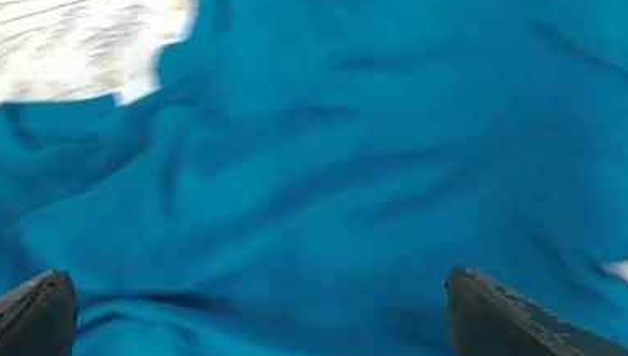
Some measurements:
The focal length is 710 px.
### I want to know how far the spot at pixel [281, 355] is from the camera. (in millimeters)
338 mm

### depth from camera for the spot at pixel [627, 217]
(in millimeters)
317 mm

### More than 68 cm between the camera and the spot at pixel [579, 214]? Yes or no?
No

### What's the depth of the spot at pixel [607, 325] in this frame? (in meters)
0.312 m

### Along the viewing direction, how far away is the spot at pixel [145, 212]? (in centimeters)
36.4 cm

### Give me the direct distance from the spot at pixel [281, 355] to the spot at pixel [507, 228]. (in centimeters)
12.1 cm

